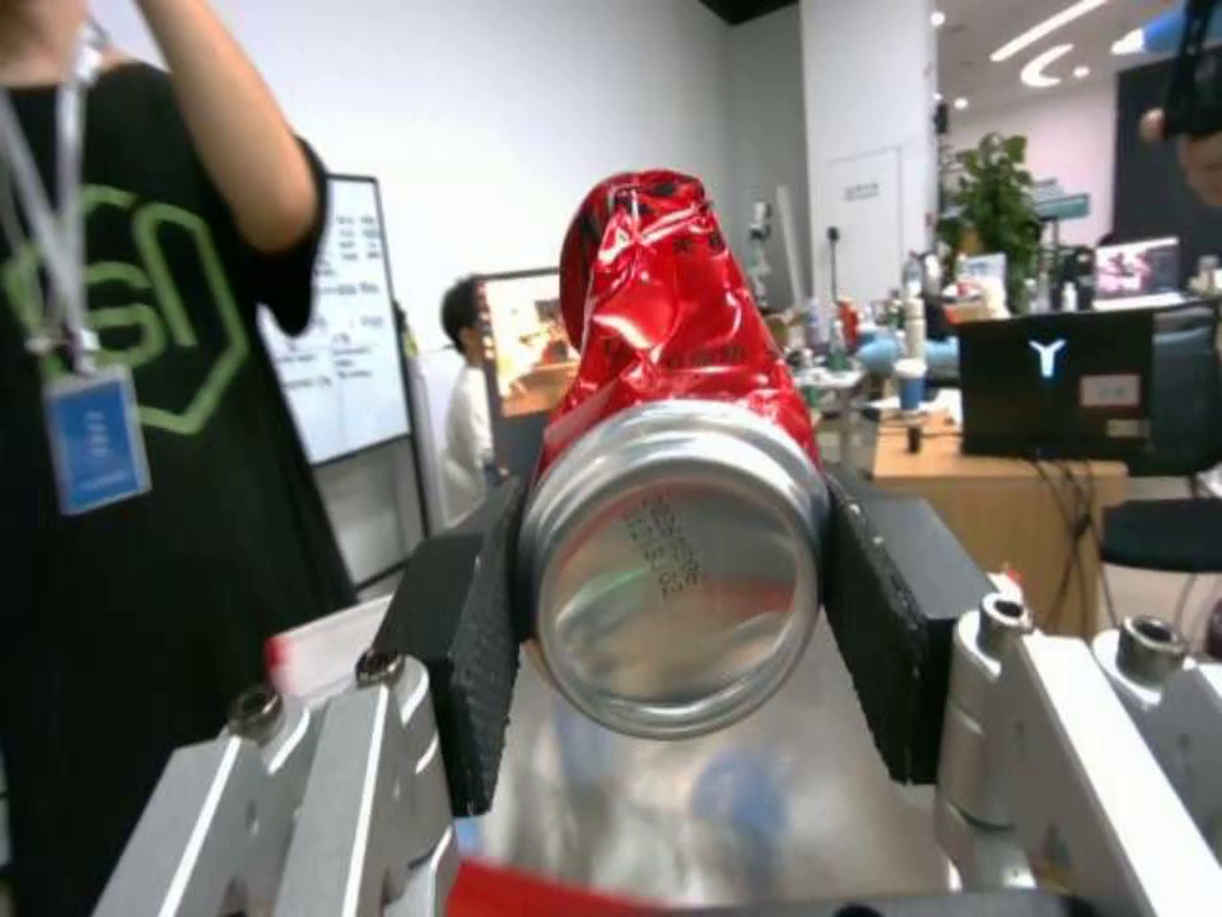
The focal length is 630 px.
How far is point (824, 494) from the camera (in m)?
0.102
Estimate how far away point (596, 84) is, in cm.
448.4
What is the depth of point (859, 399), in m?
2.693
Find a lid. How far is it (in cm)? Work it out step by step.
Location: (672, 533)
Edges: (521, 555), (819, 582)
Apparent span = √((819 - 521)² + (582 - 555)²) = 299 px
Actual span ≈ 4.8 cm
Depth = focal length · actual span / apparent span = 630 · 4.8 / 299 = 10.1 cm
